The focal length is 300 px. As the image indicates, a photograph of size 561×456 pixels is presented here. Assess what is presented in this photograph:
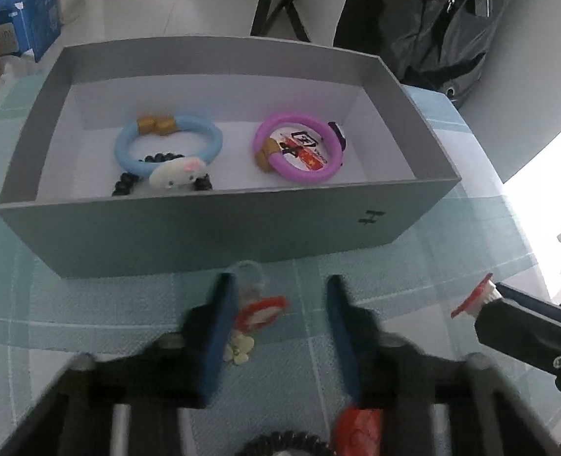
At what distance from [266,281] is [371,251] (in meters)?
0.06

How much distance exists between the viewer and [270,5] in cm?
76.4

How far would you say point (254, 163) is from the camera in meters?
0.17

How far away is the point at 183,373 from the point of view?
2.78 inches

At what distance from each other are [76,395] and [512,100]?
48.5 cm

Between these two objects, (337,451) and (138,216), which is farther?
(337,451)

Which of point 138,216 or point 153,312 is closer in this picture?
point 138,216

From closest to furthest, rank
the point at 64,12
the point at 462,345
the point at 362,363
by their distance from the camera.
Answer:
the point at 362,363
the point at 462,345
the point at 64,12

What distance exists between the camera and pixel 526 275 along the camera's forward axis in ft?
0.61

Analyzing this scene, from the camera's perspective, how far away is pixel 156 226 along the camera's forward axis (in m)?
0.09

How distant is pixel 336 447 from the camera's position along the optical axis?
0.11 meters

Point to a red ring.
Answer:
(260,312)

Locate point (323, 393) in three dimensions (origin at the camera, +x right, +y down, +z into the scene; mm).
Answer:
(19, 75, 121)

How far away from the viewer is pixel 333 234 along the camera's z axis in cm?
13.1

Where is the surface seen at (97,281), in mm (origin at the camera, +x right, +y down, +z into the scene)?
(-83, 26, 118)

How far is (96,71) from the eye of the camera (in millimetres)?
119

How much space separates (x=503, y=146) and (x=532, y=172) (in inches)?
2.23

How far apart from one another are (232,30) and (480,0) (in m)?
1.01
